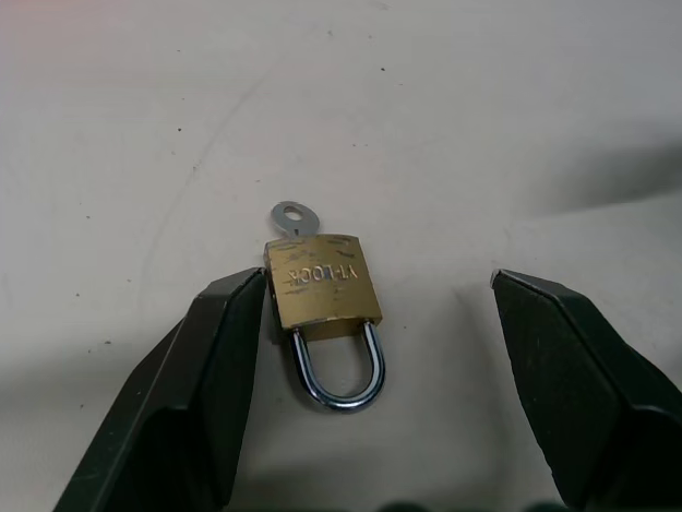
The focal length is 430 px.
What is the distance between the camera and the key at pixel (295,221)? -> approx. 11.4 cm
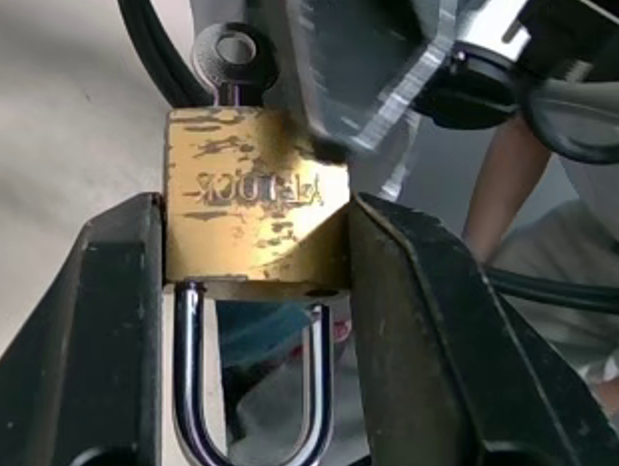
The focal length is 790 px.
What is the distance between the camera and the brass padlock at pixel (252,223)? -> approx. 9.7 cm
